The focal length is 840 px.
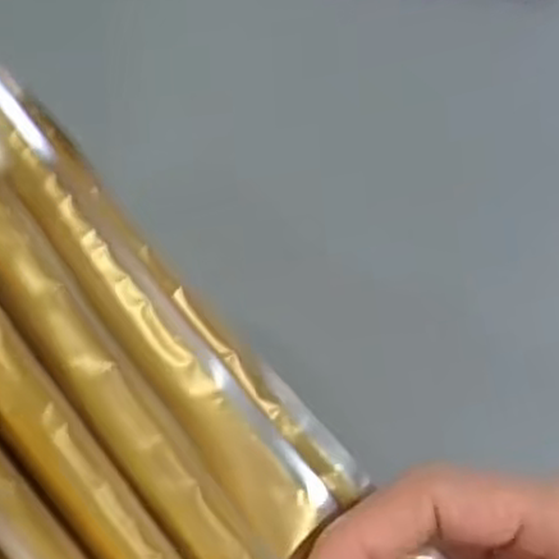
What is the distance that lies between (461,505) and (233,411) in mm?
66

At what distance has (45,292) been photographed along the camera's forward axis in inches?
8.61

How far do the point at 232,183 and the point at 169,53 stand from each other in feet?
0.332

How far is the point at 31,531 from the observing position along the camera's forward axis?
0.199 metres

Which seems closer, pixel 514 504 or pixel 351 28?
pixel 514 504

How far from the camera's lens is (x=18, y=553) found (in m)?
0.195

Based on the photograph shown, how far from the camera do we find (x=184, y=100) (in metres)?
0.588

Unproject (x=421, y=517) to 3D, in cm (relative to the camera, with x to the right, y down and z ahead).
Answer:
(3.6, 6.0, 21.3)

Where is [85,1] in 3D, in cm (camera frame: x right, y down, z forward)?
(-13.6, -19.4, 58.0)

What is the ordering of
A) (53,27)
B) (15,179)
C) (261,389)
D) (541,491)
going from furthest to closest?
(53,27)
(15,179)
(261,389)
(541,491)

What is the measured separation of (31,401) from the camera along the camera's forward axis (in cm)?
20.5

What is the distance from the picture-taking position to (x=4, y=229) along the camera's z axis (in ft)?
0.737

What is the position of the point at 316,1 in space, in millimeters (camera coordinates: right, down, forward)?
(26, -193, 578)

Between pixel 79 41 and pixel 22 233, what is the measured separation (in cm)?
39.1

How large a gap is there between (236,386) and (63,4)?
1.405 feet

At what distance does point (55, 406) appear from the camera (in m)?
0.203

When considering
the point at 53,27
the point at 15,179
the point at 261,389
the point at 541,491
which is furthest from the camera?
the point at 53,27

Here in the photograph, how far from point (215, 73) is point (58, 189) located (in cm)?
34.5

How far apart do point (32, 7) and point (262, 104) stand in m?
0.172

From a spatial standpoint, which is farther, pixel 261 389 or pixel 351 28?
pixel 351 28

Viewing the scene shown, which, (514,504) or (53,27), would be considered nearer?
(514,504)

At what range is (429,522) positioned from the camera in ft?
0.699

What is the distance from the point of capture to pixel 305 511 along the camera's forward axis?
22.7 centimetres
